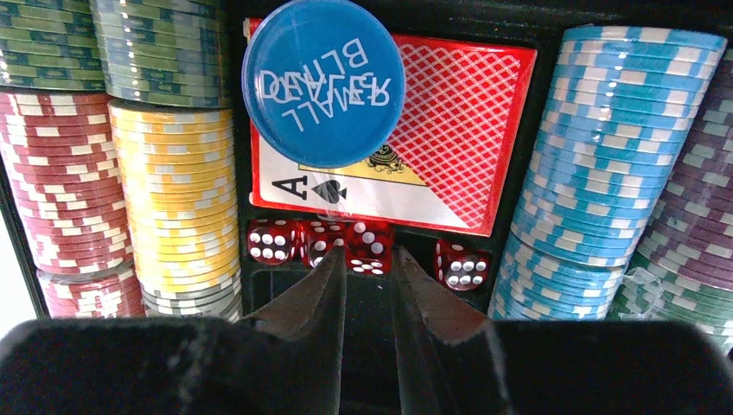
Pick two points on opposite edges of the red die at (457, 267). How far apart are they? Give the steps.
True span ≈ 2.1 cm
Endpoints: (434, 260), (487, 276)
Span in pixels = √((487 - 434)² + (276 - 260)²) = 55 px
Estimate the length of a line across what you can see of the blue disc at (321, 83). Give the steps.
True span ≈ 4.9 cm
Endpoints: (242, 83), (404, 83)
Span in pixels = 404 - 242 = 162 px
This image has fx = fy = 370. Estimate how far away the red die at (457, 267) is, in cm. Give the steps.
Depth = focal length × true span / span in pixels = 370 × 2.1 / 55 = 14.1 cm
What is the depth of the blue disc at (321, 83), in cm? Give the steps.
Depth = focal length × true span / span in pixels = 370 × 4.9 / 162 = 11.2 cm
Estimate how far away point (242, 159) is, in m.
0.139
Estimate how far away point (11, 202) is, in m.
0.148
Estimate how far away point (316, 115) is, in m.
0.117
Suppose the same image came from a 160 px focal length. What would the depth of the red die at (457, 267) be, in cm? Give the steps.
Depth = focal length × true span / span in pixels = 160 × 2.1 / 55 = 6.1 cm
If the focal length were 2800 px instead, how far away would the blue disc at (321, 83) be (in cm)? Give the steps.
Depth = focal length × true span / span in pixels = 2800 × 4.9 / 162 = 84.7 cm
